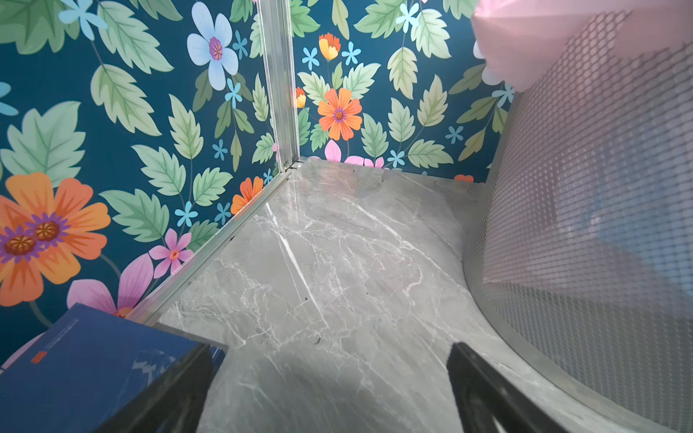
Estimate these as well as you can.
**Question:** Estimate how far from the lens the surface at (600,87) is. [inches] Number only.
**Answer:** 4.4

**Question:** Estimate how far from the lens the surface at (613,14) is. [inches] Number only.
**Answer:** 3.7

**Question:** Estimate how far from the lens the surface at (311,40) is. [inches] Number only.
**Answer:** 16.1

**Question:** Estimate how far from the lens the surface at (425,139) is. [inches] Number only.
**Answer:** 17.0

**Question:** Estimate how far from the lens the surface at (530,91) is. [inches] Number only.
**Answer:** 5.9

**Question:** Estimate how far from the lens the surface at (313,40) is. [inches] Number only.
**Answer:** 16.1

